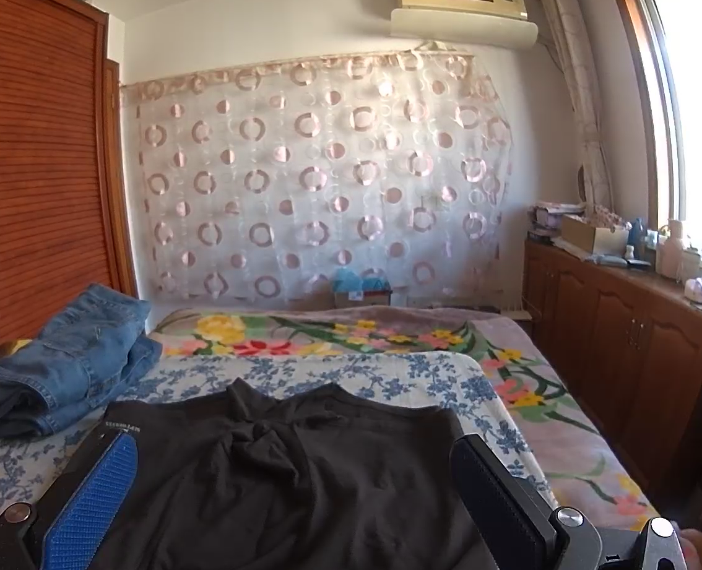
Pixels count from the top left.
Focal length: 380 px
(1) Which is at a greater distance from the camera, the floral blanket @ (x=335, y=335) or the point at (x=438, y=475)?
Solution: Looking at the floral blanket @ (x=335, y=335) and the point at (x=438, y=475), the one further back is the floral blanket @ (x=335, y=335).
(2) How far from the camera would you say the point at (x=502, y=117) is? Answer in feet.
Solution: The z-distance from the camera to the point at (x=502, y=117) is 6.6 ft.
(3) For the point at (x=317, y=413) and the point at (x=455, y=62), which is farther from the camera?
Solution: Of the point at (x=317, y=413) and the point at (x=455, y=62), the more remote from the camera is the point at (x=455, y=62).
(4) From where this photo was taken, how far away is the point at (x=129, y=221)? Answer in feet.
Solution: In this image, the depth of the point at (x=129, y=221) is roughly 7.1 ft.
